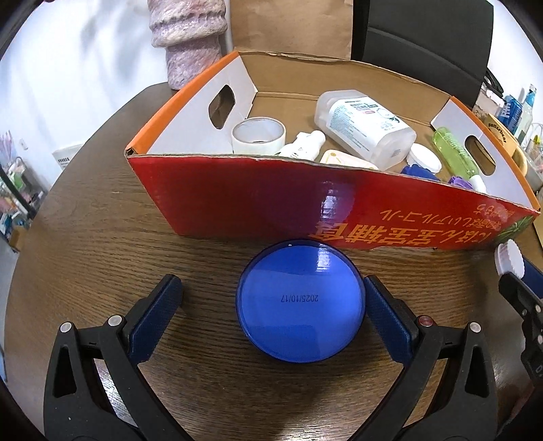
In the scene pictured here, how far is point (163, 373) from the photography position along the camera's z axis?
7.9 cm

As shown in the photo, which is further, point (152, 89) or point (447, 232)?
point (152, 89)

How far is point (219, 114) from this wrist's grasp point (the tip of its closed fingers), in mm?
126

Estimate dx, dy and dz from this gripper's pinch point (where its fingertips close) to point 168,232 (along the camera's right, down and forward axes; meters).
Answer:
(-0.070, -0.023, 0.002)

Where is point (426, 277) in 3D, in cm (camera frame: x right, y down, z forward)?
(10.8, 4.3, 11.0)

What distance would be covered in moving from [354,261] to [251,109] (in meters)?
0.202

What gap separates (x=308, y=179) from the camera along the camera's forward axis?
75mm

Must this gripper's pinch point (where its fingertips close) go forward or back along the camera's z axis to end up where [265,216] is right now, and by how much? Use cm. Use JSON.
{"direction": "back", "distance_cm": 3.0}

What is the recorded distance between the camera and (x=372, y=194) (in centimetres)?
7.7

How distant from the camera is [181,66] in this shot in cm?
25.4

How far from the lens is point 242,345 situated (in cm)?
9.3

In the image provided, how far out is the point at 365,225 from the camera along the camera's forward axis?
9.7cm

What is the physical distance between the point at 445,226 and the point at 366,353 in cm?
8.5

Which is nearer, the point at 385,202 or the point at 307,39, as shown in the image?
the point at 385,202

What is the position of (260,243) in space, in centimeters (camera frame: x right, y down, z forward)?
(-0.6, 1.7, 12.7)

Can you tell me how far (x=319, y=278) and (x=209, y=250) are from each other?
68 mm

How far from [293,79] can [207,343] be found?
0.287 m

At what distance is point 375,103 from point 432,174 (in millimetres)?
85

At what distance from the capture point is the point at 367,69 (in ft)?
0.650

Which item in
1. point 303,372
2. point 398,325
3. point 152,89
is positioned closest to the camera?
point 398,325

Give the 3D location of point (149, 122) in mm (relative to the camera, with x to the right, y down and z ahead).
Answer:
(-61, -47, 86)

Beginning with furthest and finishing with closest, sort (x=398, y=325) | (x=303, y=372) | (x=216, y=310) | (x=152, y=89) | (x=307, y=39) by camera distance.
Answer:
(x=152, y=89), (x=307, y=39), (x=216, y=310), (x=303, y=372), (x=398, y=325)

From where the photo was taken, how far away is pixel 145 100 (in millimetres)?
288

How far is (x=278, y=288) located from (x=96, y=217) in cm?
16.7

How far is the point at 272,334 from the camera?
0.280 ft

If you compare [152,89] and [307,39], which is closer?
[307,39]

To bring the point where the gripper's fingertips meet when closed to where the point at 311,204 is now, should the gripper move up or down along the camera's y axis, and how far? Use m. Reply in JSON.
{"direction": "up", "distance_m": 0.039}
